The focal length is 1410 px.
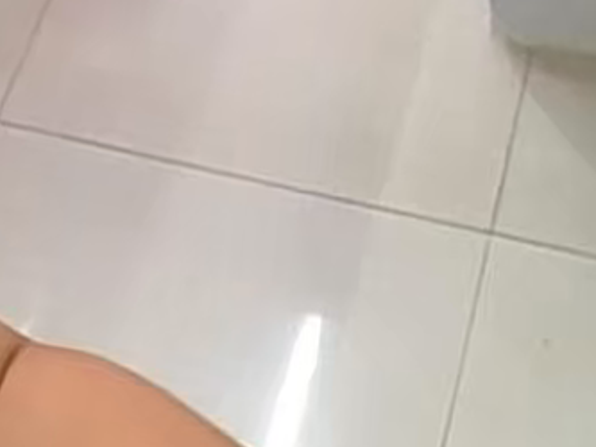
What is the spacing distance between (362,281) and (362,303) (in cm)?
2.6

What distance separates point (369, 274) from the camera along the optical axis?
1.692m

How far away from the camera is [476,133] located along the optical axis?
6.022ft

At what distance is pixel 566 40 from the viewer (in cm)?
171.9

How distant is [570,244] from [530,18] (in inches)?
11.11

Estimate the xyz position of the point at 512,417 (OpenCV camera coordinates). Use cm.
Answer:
(24.6, 22.1, 161.5)

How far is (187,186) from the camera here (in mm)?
1746

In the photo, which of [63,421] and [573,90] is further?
[573,90]

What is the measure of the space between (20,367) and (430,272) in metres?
1.318

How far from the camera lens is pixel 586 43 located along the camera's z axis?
171.1 centimetres

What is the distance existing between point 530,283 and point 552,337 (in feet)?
0.233

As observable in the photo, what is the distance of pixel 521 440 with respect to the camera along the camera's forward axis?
1.611 meters

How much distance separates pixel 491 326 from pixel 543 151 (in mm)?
247

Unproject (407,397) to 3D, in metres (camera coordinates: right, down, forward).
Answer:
(0.129, 0.205, 1.669)

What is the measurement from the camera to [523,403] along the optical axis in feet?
5.283

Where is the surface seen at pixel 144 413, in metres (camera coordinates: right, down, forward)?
(-0.037, 0.046, 0.348)

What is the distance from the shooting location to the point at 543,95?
5.668 ft

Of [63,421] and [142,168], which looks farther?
[142,168]

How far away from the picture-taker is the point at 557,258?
1610 mm

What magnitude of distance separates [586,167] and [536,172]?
0.238ft
